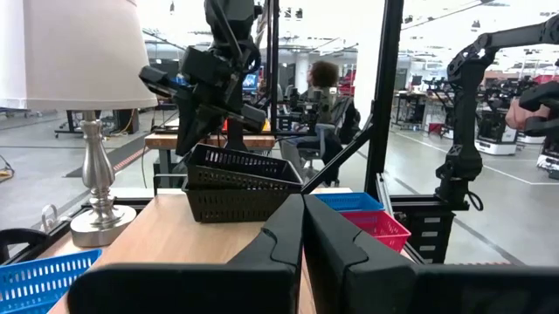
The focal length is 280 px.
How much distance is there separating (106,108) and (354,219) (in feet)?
1.755

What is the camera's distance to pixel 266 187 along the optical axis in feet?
1.213

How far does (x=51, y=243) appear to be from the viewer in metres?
0.571

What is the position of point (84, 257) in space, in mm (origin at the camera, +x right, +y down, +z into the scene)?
(-325, 162, 462)

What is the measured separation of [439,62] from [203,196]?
6.128 metres

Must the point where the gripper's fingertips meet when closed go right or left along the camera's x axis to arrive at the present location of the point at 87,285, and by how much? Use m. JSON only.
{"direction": "left", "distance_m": 0.033}

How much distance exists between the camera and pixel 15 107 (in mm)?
427

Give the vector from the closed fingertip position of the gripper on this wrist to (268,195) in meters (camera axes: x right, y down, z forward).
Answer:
(-0.027, 0.029, 0.264)

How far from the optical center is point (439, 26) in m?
5.114

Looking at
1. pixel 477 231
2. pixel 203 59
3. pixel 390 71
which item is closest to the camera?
pixel 203 59

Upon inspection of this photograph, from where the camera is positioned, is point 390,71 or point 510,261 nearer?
point 390,71

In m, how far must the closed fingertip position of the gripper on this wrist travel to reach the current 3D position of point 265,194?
0.266

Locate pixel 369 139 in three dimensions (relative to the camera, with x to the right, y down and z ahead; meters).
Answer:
(0.226, -0.050, 0.728)

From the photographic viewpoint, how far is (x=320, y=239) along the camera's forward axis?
2.93 inches

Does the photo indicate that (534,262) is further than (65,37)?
Yes

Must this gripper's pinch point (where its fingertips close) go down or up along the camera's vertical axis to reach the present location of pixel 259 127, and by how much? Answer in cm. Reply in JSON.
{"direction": "up", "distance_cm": 6.5}

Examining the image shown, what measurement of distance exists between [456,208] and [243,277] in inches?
36.24

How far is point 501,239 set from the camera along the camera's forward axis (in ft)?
8.004

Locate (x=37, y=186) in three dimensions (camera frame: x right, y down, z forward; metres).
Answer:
(-2.746, 0.301, 3.144)

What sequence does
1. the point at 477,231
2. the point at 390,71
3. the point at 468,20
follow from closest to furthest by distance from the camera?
the point at 390,71, the point at 477,231, the point at 468,20

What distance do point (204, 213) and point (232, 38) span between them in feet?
0.768

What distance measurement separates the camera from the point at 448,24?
507.7cm

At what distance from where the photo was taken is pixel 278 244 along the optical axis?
0.212 ft

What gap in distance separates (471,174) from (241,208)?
0.679m

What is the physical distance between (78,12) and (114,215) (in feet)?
1.319

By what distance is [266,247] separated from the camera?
0.209 feet
